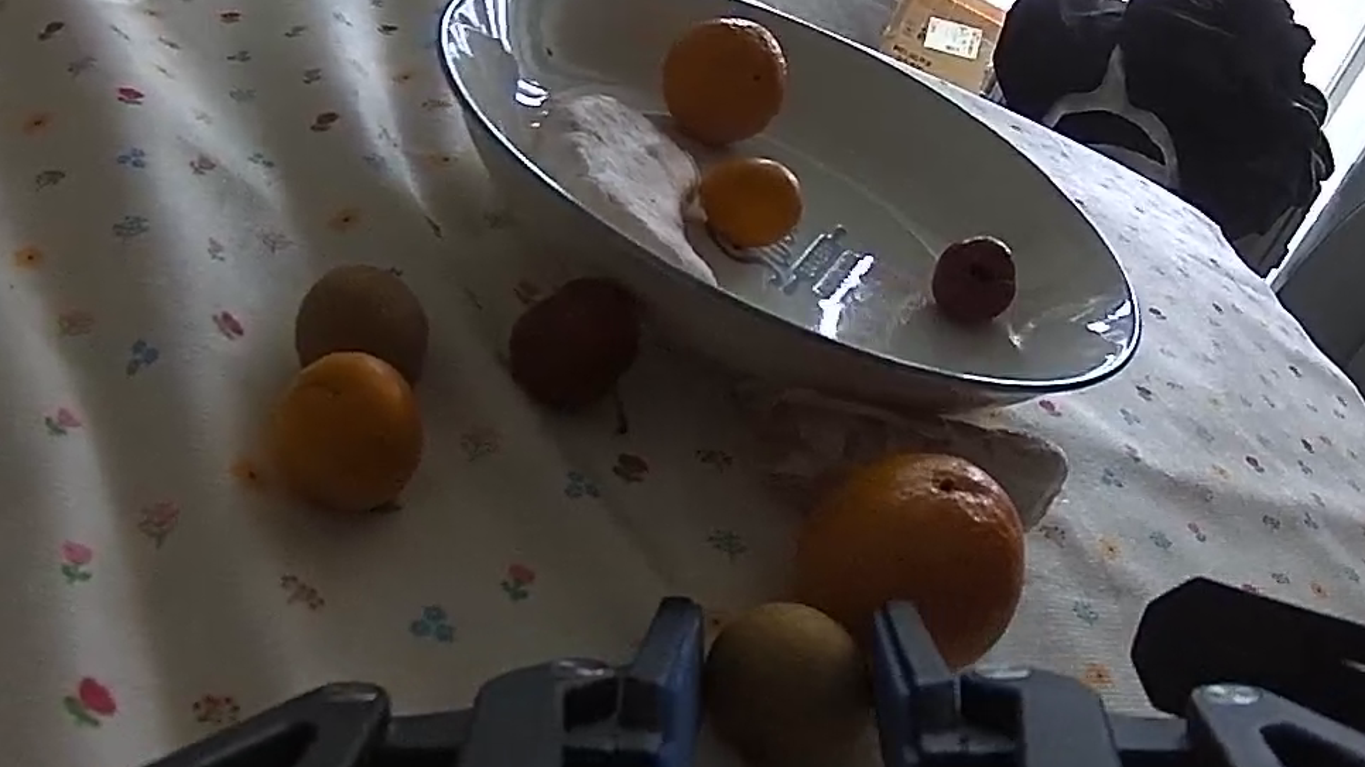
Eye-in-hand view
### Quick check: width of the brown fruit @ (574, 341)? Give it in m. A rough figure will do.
0.03 m

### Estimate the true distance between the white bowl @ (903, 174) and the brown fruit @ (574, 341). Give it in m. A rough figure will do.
About 0.18 m.

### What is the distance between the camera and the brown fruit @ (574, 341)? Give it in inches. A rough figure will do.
Roughly 8 in from the viewpoint.

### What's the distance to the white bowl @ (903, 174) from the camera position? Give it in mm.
About 346 mm.

